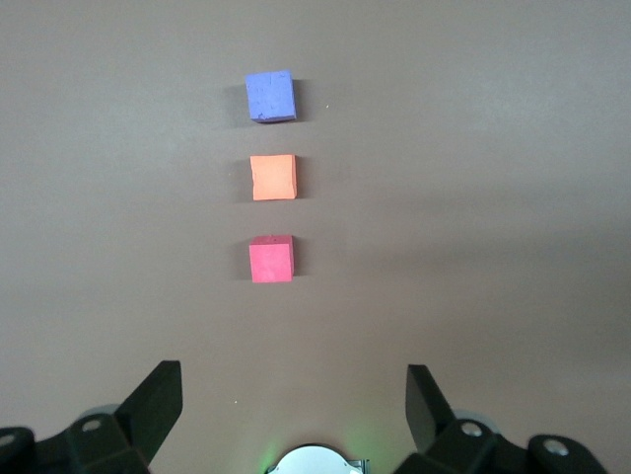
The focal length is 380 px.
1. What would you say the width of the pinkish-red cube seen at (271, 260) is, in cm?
It measures about 6.5 cm.
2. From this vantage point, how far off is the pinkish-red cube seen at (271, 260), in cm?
Its depth is about 57.1 cm.
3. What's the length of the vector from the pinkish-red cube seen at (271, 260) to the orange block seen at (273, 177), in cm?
Straight line: 12.2 cm.
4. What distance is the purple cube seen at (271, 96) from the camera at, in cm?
I'd say 51.5 cm.
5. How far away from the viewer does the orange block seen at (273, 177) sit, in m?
Roughly 0.541 m from the viewpoint.
